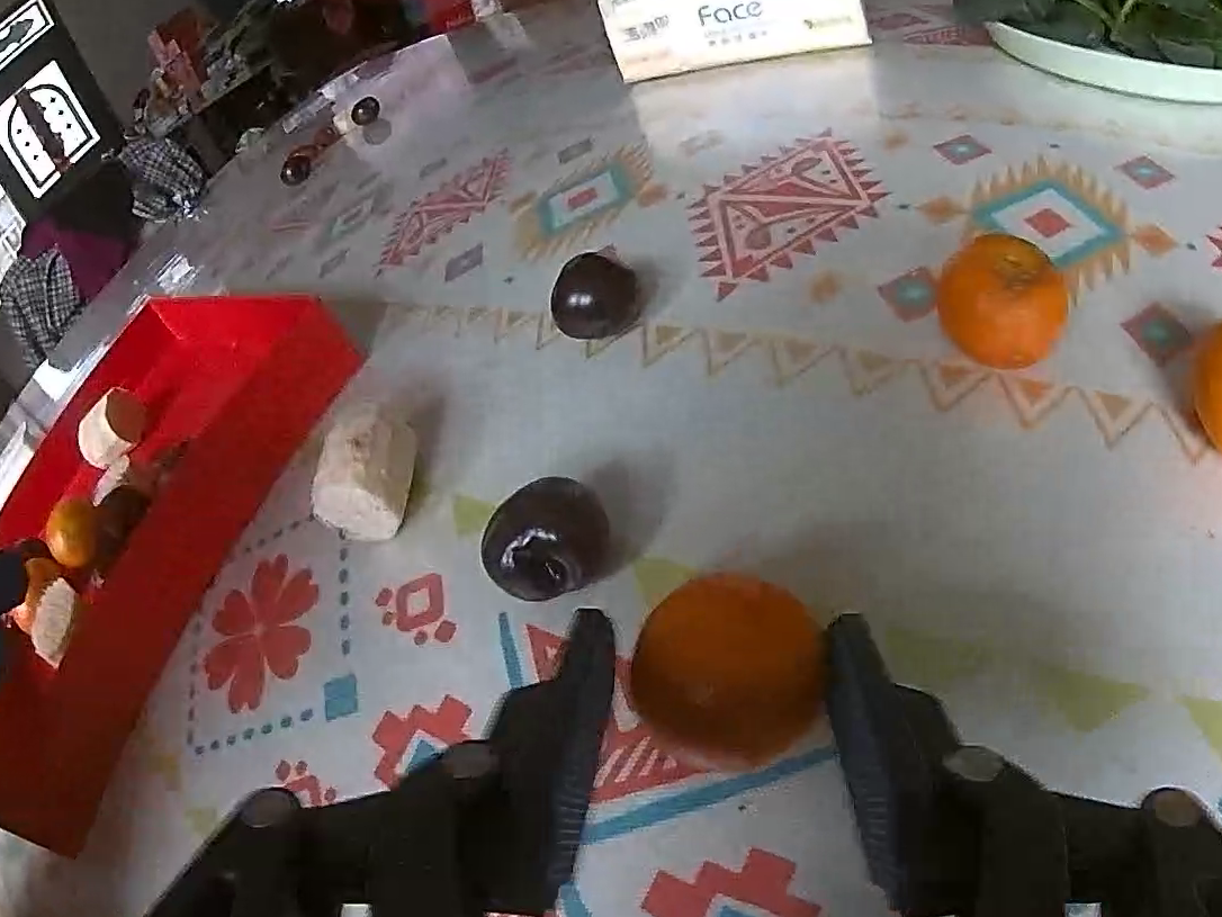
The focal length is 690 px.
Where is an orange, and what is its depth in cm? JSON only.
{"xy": [730, 666], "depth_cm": 10.2}
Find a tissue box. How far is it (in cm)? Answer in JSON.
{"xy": [736, 14], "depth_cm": 30.5}
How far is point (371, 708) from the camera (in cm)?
14.7
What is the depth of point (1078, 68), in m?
0.237
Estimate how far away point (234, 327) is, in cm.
27.3
